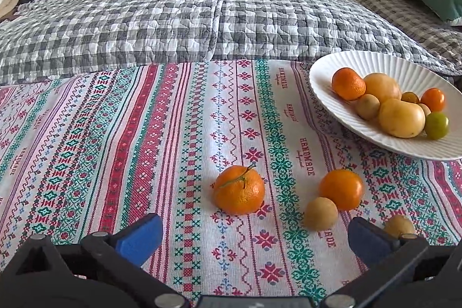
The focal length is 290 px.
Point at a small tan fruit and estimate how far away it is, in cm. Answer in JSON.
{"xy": [321, 211], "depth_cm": 20.4}
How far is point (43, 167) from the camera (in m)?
0.238
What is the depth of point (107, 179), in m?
0.233
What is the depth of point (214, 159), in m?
0.255
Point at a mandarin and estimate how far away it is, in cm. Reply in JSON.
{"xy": [239, 187], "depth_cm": 20.4}
